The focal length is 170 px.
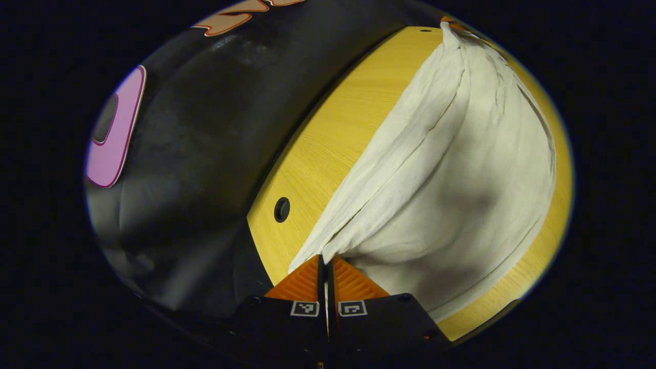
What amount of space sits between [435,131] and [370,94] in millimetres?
198

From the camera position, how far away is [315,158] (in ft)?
1.00

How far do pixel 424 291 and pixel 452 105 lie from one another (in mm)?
223

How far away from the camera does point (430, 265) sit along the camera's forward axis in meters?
0.12

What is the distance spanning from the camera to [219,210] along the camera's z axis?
32.8 centimetres

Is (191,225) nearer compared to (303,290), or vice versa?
(303,290)

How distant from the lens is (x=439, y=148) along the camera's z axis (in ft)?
0.43

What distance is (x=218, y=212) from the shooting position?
330mm

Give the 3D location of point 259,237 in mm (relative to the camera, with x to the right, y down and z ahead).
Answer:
(-163, 134, 350)

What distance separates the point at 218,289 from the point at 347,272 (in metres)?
0.45

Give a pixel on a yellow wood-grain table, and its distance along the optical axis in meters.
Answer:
[328,148], 0.292 meters

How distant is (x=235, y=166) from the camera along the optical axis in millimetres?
307

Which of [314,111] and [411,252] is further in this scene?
[314,111]

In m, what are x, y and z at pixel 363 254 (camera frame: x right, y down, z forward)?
(0.037, 0.080, 0.156)

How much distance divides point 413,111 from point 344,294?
0.21m

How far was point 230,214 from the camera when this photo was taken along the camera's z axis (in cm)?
36.3

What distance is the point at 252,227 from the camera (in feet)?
1.24

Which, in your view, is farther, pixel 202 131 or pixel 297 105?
pixel 297 105
